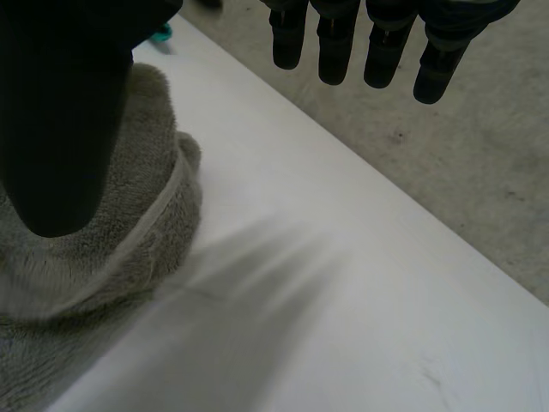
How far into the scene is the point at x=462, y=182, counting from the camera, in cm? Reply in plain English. The point at x=462, y=182 has a depth from the camera of 58.3 centimetres.
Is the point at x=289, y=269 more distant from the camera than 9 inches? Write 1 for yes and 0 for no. 1
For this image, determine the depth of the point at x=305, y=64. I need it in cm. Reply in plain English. From the lens, the point at x=305, y=64 is about 68.1 centimetres away.
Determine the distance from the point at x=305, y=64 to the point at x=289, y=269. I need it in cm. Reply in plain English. The segment joining the point at x=305, y=64 and the point at x=289, y=269 has a length of 51.4 centimetres.
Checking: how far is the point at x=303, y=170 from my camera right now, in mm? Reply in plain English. Seen from the camera, the point at x=303, y=170 lies at a depth of 468 millimetres.
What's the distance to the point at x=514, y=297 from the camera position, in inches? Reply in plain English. The point at x=514, y=297 appears at a camera distance of 20.3 inches.
